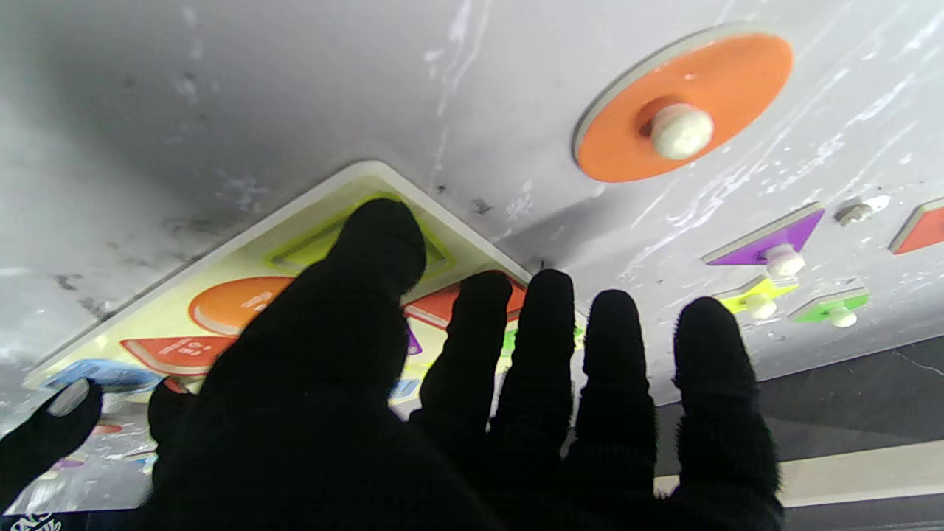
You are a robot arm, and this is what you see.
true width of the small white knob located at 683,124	1.4 cm.
